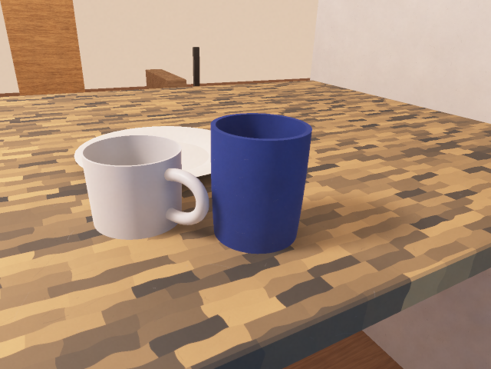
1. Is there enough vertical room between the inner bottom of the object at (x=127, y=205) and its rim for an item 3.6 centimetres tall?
yes
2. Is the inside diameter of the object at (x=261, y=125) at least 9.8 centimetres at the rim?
no
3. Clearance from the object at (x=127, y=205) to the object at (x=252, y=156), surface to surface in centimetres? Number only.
0.6
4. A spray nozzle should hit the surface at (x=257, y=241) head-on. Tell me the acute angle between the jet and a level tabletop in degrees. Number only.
4
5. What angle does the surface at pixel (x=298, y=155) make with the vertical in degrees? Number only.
0
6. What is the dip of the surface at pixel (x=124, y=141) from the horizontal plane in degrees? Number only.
89
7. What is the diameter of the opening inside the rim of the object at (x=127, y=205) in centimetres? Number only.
7.6
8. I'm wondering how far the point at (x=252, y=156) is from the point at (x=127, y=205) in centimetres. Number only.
10.6
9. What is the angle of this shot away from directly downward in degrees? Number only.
66
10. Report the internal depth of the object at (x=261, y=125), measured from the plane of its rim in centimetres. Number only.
8.8
